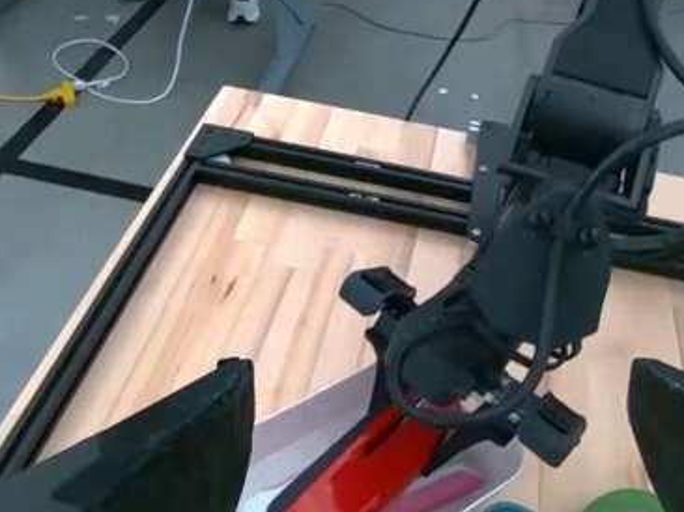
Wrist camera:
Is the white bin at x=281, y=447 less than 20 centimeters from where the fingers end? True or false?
False.
